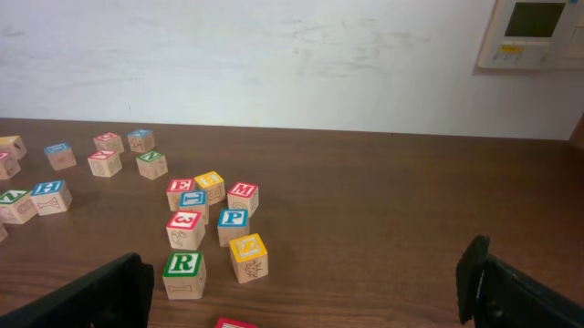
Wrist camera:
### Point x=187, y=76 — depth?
58.4 cm

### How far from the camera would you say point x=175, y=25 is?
53.9 cm

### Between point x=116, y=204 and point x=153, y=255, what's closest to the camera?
Point x=153, y=255

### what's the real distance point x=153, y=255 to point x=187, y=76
38.5 cm

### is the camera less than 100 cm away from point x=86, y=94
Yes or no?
Yes

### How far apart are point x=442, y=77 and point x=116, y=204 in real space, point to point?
59.6 cm

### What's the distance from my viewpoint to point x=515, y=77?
56.3 cm

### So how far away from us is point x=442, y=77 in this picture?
56.7 cm

